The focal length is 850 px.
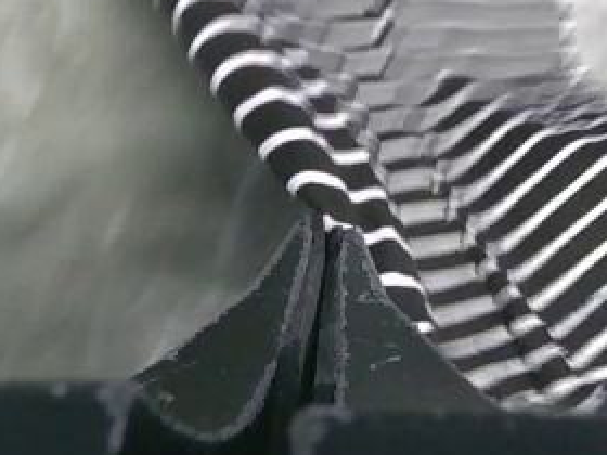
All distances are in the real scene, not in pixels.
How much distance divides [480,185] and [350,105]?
52mm

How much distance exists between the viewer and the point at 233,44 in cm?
20.2

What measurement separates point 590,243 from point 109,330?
0.478ft

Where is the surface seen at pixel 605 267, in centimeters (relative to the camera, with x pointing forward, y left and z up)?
(25.8, -9.3, -1.2)

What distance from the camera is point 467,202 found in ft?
0.846

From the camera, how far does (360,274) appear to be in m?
0.117

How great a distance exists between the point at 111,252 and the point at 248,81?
0.069 metres

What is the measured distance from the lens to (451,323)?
251 millimetres

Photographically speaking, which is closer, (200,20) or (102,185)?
(200,20)

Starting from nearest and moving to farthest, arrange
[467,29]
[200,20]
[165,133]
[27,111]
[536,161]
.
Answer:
1. [200,20]
2. [27,111]
3. [165,133]
4. [536,161]
5. [467,29]

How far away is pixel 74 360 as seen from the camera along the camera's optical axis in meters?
0.239

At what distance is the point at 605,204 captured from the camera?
10.39 inches

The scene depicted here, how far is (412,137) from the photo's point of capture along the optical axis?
0.254 m

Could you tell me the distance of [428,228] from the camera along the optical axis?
251 mm

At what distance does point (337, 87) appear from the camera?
0.237 meters

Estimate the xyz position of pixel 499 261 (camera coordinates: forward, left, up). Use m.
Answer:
(0.258, -0.060, -0.010)

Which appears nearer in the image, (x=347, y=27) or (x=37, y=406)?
(x=37, y=406)

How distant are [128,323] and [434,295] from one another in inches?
3.45

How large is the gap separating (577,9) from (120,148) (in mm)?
200

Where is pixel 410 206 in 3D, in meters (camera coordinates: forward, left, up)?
(0.248, -0.032, 0.006)

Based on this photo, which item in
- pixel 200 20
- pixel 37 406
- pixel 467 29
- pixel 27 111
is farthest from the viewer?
pixel 467 29

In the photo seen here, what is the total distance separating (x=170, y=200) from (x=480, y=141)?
97mm

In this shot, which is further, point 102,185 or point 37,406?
point 102,185
